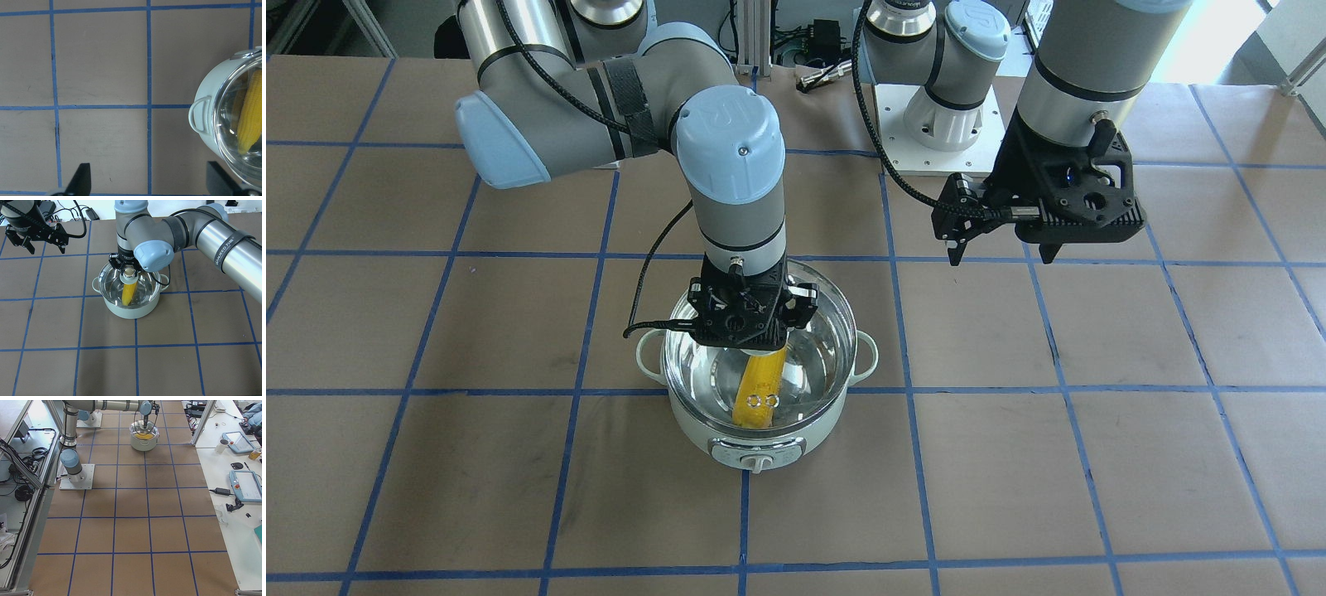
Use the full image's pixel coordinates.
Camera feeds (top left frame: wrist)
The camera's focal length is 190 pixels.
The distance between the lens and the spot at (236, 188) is 0.109m.
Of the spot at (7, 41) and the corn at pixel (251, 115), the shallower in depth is the corn at pixel (251, 115).
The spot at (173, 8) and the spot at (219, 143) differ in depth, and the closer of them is the spot at (219, 143).
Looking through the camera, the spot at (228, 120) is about 0.426m away.
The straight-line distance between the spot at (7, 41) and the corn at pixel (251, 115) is 0.592m.
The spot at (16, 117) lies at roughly 0.497m from the camera.
